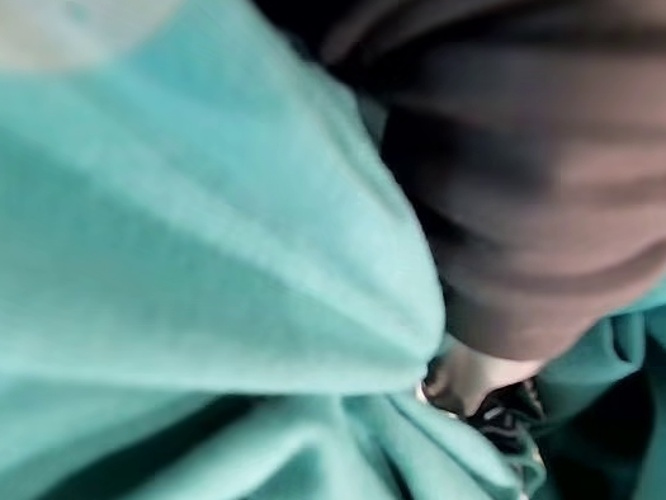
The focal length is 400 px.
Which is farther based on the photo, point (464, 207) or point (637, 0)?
point (464, 207)

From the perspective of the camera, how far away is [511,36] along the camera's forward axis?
0.060 meters

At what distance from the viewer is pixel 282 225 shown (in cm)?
6.3

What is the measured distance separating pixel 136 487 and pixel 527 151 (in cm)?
8.1

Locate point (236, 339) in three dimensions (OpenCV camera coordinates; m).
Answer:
(-0.015, 0.014, 0.059)

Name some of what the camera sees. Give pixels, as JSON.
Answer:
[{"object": "cloth", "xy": [166, 278]}]

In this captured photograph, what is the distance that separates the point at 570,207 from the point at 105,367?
0.079m

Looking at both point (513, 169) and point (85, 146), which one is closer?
point (85, 146)

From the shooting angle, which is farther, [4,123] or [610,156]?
[610,156]

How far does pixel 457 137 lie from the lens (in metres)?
0.073

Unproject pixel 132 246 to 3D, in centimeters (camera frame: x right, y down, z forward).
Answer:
(-2.6, 0.0, 5.3)

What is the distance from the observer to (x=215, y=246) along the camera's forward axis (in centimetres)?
5.8

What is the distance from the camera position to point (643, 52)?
57mm

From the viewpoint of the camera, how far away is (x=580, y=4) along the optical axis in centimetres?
5.2

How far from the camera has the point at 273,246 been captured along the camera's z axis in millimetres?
63

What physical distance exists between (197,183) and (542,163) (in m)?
0.056

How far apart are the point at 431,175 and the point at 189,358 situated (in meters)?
0.054

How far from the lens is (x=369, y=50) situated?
0.068 meters
